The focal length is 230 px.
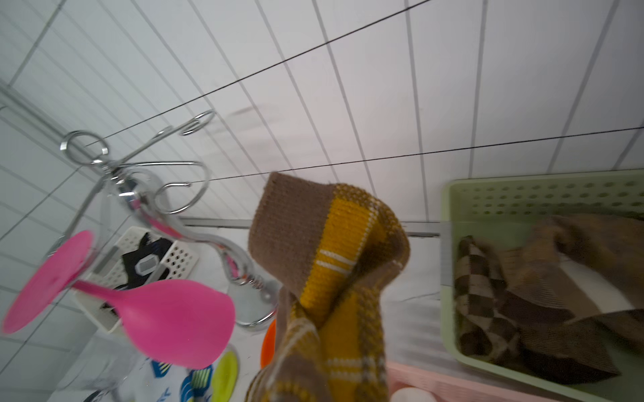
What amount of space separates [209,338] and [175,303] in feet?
0.179

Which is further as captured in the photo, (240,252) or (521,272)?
(240,252)

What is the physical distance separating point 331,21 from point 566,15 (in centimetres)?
19.0

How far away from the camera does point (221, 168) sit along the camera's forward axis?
492 millimetres

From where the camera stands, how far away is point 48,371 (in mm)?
561

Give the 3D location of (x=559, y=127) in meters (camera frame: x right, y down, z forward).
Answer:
(0.258, -0.072, 0.234)

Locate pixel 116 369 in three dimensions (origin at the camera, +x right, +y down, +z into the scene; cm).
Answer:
(-39.0, 31.4, 44.7)

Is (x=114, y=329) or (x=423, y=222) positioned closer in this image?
(x=423, y=222)

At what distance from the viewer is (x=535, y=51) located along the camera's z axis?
197 millimetres

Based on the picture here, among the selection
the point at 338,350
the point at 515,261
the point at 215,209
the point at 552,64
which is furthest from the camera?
the point at 215,209

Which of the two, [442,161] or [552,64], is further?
[442,161]

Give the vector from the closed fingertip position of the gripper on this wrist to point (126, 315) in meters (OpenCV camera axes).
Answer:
(-0.178, 0.052, 0.119)

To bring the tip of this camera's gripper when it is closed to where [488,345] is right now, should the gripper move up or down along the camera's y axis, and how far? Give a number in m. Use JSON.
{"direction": "down", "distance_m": 0.089}

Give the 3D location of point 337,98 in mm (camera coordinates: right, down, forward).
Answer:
(32, -123, 288)

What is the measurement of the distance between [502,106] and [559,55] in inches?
2.00

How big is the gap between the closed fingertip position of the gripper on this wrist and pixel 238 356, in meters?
0.377

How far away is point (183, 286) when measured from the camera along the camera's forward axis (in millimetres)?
246

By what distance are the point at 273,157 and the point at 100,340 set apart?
48.1 cm

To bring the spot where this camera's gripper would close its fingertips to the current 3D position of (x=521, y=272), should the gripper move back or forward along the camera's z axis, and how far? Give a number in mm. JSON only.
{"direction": "forward", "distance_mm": 127}

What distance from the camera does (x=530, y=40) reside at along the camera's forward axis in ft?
0.634

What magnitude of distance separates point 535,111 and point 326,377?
1.023 feet

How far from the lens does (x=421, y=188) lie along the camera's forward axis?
0.356 meters

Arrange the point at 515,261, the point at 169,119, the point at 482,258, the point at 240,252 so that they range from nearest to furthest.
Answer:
the point at 515,261
the point at 482,258
the point at 240,252
the point at 169,119

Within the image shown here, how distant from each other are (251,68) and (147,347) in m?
0.318

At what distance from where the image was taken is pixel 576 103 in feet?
0.707

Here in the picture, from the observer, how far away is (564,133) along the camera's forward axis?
0.781ft

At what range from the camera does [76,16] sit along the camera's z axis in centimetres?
31.4
